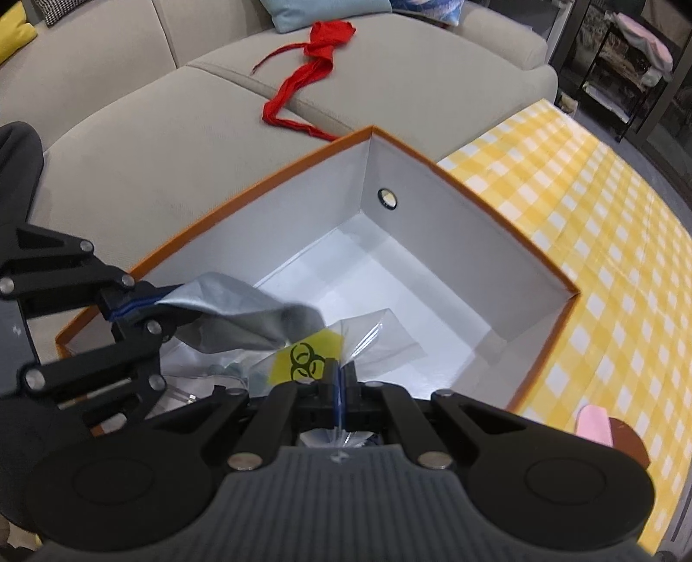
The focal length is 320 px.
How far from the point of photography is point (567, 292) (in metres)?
0.191

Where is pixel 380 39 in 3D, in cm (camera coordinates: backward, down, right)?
(-56.6, -57.3, 8.7)

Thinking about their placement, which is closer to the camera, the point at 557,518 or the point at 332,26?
the point at 557,518

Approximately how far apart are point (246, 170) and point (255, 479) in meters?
0.367

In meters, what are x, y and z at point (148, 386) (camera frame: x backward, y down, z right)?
(-0.102, 0.035, -0.072)

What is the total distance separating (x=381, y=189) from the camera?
291 mm

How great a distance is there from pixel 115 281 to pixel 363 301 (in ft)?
0.705

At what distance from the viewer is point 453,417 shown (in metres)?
0.073

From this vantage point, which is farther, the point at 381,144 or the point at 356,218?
the point at 356,218

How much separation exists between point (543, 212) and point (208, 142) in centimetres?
46.4

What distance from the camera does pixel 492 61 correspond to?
0.621m

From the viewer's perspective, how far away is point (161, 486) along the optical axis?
0.044m

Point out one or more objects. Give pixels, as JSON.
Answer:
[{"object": "yellow biohazard label", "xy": [307, 357]}]

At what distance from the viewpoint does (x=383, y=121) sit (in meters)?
0.422

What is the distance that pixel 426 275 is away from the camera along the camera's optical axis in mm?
311

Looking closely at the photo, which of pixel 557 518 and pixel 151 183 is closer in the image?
pixel 557 518

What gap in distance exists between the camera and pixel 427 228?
0.279m

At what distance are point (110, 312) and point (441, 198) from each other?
236 millimetres
